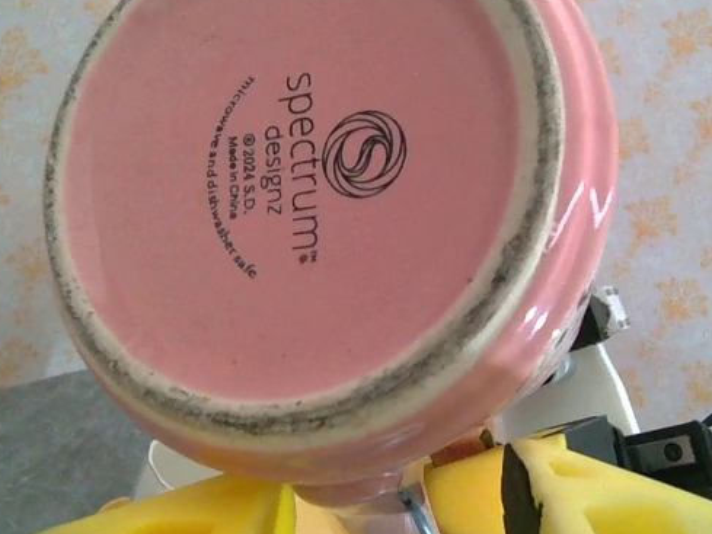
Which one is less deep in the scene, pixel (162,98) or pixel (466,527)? Looks like pixel (162,98).
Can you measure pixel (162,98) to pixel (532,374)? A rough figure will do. Roughly 63 millimeters.
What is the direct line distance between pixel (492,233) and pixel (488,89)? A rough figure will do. I'd say 18 millimeters.
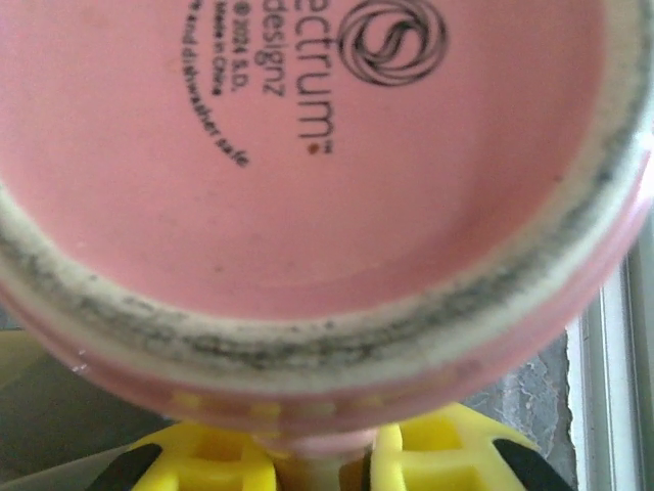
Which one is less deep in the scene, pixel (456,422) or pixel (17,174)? Looks like pixel (17,174).
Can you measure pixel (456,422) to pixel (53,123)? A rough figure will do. Roughly 73 millimeters.
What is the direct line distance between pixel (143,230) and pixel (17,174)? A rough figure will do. I'd say 16 millimeters.
